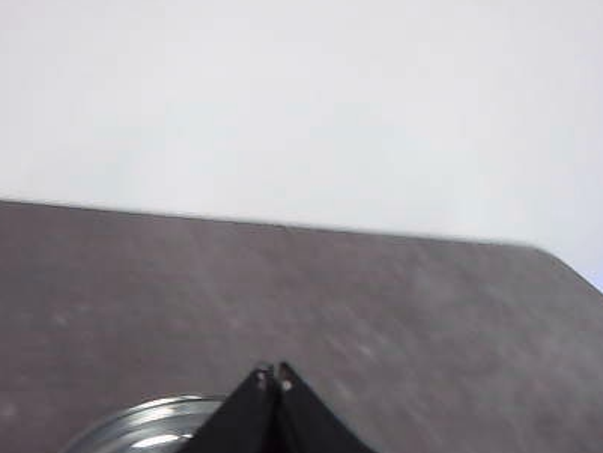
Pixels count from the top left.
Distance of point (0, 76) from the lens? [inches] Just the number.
27.8

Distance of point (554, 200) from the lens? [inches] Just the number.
47.5

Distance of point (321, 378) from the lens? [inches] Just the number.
26.8

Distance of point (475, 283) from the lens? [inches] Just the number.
38.9

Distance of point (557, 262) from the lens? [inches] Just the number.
46.2

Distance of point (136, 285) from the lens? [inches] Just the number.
27.9

